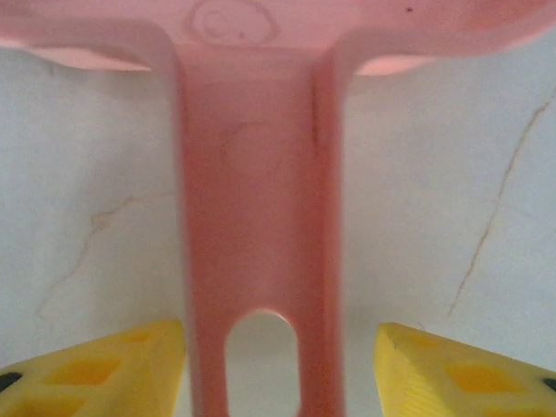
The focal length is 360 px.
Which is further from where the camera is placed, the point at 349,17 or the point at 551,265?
the point at 551,265

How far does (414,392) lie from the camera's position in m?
0.068

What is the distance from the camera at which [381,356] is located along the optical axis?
86mm

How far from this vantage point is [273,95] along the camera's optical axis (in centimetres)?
8.4

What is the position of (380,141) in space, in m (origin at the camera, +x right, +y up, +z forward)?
(0.027, 0.017, 0.094)

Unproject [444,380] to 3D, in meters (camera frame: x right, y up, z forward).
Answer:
(0.030, -0.031, 0.063)

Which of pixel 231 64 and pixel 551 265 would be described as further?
pixel 551 265

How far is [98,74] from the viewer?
80 millimetres

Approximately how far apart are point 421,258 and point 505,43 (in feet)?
0.201

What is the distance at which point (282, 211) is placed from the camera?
0.090 metres

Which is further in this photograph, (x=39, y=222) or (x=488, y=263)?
(x=488, y=263)

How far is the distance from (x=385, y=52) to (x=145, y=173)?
0.061 metres

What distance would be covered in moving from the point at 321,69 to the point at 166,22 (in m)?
0.037

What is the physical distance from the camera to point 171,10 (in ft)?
0.262

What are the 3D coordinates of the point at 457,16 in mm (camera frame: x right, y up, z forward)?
(46, 49, 91)

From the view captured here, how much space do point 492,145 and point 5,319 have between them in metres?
0.135

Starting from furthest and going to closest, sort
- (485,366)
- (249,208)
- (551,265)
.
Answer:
(551,265), (249,208), (485,366)

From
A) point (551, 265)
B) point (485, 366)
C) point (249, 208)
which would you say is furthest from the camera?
point (551, 265)

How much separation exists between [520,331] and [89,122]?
139mm

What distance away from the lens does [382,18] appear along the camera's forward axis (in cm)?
8.9

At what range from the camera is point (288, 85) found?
0.276 ft

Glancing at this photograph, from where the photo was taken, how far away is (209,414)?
0.100 metres

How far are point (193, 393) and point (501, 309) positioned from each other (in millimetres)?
96
